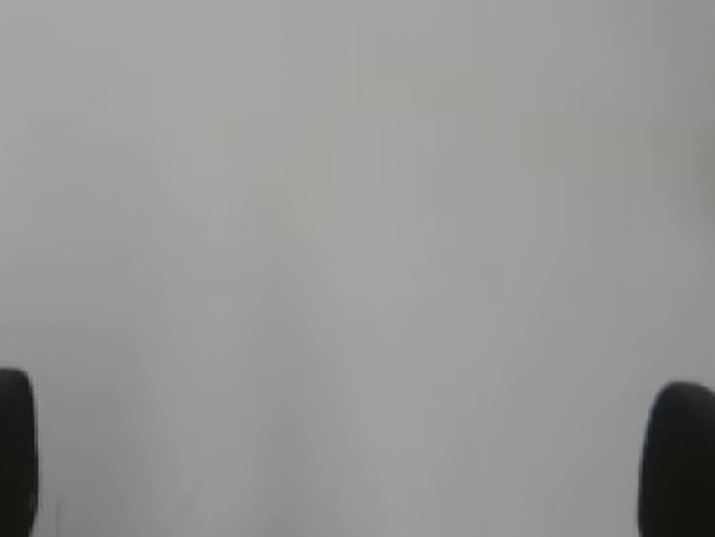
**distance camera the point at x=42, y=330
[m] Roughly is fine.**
0.38 metres.

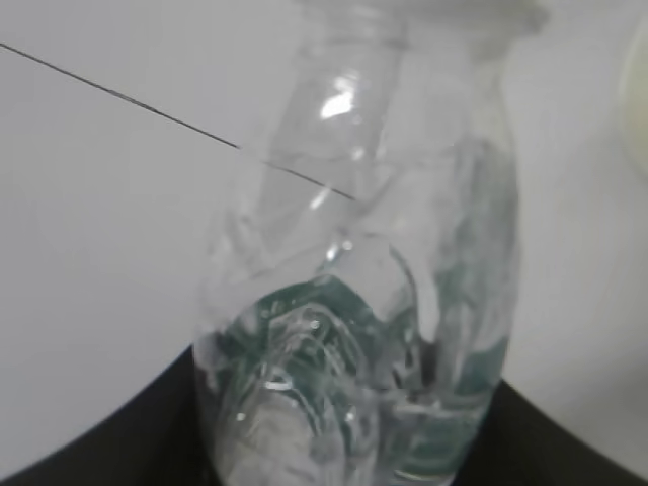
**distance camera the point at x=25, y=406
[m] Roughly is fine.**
0.36 metres.

